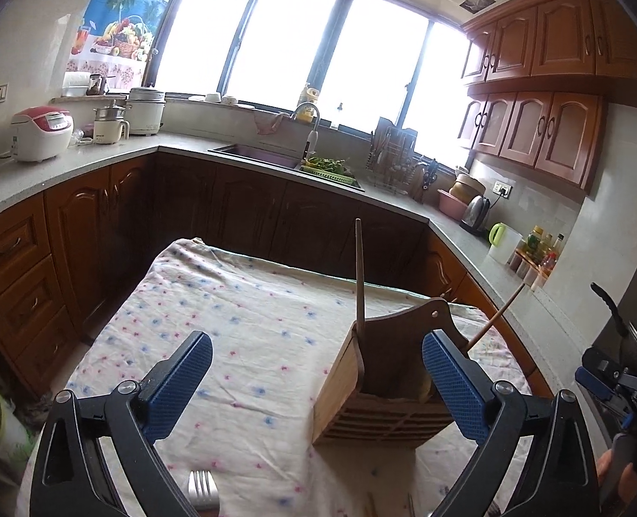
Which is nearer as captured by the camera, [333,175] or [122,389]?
[122,389]

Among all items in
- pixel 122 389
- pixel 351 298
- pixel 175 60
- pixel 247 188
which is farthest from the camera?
pixel 175 60

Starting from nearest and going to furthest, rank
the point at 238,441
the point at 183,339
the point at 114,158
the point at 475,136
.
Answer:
the point at 238,441 → the point at 183,339 → the point at 114,158 → the point at 475,136

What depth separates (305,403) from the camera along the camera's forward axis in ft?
0.95

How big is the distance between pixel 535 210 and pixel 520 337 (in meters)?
0.97

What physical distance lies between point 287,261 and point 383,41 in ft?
5.65

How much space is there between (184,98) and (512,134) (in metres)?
2.13

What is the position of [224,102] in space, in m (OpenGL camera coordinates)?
(-0.644, 1.082, -1.523)

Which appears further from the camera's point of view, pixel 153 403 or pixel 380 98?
pixel 380 98

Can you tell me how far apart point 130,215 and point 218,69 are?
4.265 feet

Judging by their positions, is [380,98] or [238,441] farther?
[380,98]

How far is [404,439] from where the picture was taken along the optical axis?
24.1 centimetres

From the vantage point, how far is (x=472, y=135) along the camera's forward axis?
1.35 meters

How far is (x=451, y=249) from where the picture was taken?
974 mm

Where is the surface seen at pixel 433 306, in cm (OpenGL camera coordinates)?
(10.9, -4.5, -23.2)

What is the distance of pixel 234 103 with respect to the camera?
153.6cm

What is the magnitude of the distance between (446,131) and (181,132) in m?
1.94

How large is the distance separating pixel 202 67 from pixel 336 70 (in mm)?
1024

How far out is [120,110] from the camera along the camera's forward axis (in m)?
0.87

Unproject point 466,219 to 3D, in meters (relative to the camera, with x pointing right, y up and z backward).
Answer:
(0.848, 0.222, -1.333)

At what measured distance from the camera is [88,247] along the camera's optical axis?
771 millimetres

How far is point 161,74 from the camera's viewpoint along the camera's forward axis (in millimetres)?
1465

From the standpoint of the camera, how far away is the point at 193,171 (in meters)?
1.14
